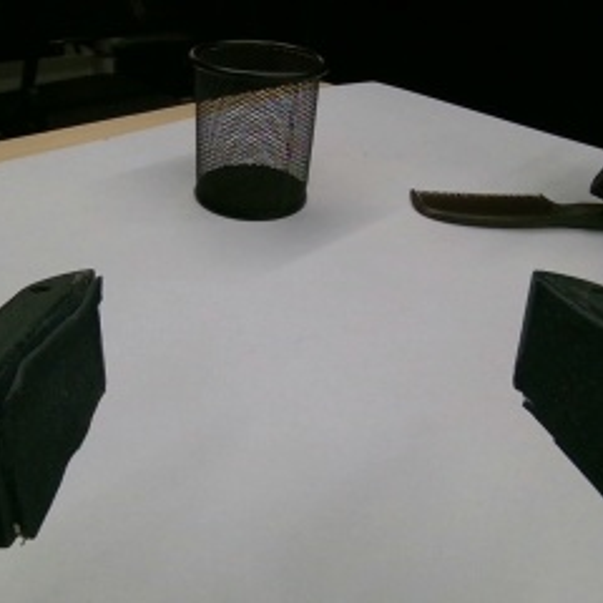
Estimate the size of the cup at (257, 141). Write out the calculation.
True size ~ 12.8 cm
Edge pixels: (257, 41), (257, 219)
Size in pixels = 219 - 41 = 178 px
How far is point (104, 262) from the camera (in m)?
0.323
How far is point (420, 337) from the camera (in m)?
0.289
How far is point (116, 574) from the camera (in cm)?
17.7
